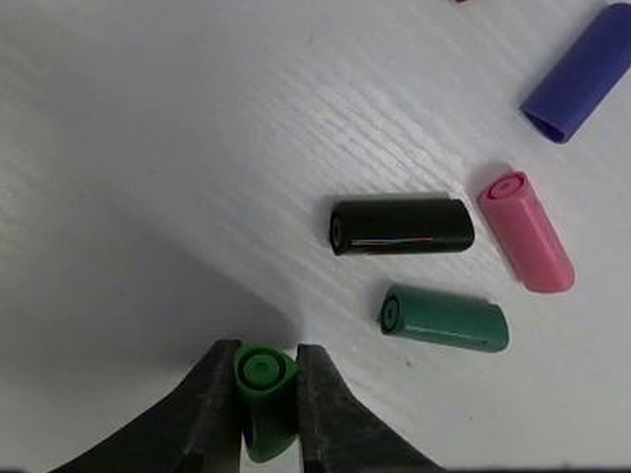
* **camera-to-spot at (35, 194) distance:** 12.5 centimetres
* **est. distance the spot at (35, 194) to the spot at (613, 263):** 14.2 centimetres
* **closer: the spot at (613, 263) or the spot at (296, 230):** the spot at (296, 230)
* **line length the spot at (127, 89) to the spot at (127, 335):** 5.3 centimetres
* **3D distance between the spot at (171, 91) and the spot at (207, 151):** 1.4 centimetres
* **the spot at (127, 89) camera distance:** 12.3 centimetres
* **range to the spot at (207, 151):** 13.2 centimetres
